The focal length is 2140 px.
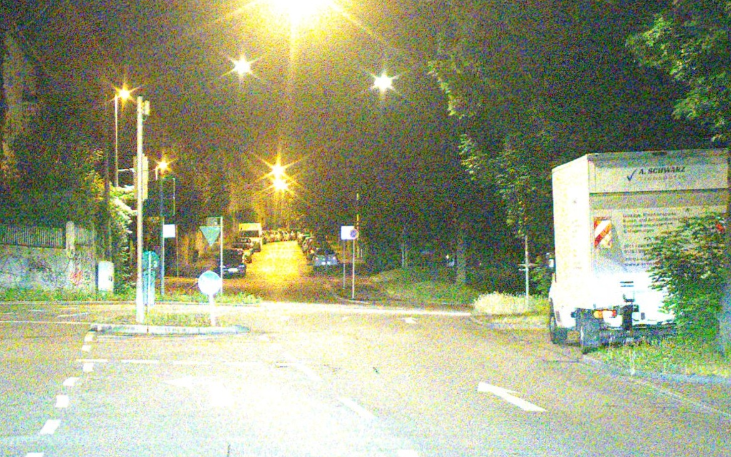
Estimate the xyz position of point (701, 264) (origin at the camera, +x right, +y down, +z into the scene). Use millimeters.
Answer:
(4584, 497, 29382)

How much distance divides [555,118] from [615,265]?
11.7 meters

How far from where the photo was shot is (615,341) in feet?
109

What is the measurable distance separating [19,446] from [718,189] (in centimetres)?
1718

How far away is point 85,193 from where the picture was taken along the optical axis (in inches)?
2952

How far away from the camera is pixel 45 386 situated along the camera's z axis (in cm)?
2334

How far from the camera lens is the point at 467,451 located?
55.7 feet

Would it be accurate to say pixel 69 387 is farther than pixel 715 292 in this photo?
No

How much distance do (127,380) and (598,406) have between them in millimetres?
5706

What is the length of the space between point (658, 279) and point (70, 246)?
4296cm

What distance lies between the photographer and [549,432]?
18.7 meters

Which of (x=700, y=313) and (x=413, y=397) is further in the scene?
(x=700, y=313)

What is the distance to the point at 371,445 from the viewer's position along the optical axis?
17.3 meters

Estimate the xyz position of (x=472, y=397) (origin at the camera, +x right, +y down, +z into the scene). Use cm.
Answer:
(115, 181, 2307)

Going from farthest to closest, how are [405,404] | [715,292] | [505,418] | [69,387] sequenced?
[715,292] → [69,387] → [405,404] → [505,418]

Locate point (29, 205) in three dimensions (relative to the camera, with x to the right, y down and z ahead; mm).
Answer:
(-11200, -759, 71043)

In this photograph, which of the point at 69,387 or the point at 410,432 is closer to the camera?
the point at 410,432

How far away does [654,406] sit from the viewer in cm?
2236

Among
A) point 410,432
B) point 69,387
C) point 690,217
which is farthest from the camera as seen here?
point 690,217

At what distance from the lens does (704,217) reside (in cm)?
3167

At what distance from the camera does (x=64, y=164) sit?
248 feet

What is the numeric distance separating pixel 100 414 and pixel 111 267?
5601cm

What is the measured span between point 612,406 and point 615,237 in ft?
30.5
